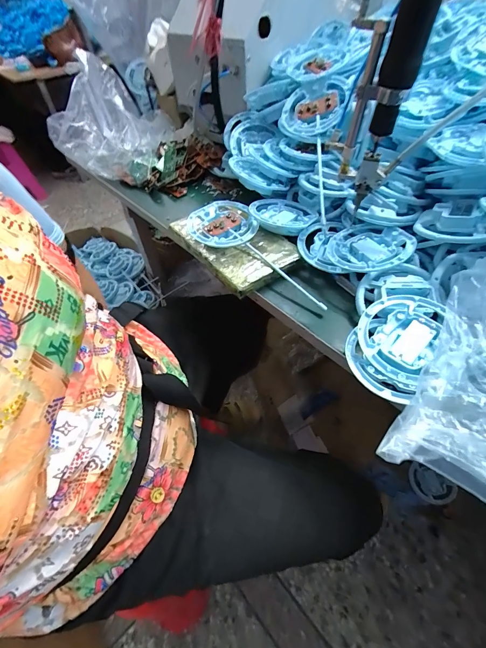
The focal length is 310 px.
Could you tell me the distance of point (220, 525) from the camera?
32.7cm

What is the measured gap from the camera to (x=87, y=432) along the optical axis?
221 millimetres

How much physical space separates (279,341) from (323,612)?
0.737 m

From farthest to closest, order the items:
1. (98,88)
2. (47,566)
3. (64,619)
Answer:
1. (98,88)
2. (64,619)
3. (47,566)

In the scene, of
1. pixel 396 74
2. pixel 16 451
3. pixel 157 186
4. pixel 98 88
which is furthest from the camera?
pixel 98 88

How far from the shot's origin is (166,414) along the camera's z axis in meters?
0.334

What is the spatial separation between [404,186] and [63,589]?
23.90 inches

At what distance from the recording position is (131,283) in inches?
40.56

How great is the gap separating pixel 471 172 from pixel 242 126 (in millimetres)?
367

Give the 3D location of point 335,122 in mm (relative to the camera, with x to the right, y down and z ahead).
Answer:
(137, -298, 454)

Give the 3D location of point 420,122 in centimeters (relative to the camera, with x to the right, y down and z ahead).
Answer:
(22.9, -26.0, 39.5)

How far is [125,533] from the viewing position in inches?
11.33

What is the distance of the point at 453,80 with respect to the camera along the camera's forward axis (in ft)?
1.453

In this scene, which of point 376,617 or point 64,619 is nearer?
point 64,619

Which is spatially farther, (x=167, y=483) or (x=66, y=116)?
(x=66, y=116)

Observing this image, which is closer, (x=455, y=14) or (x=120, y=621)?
(x=455, y=14)

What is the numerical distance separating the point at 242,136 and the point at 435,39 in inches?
12.29

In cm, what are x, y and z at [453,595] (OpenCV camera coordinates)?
(53.2, 68.6, 77.5)

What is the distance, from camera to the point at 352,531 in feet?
1.108

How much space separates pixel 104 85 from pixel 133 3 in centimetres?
28.3

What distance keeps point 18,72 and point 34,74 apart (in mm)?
123

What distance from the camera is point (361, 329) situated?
0.332 meters

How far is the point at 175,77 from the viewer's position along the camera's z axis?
64.6 centimetres
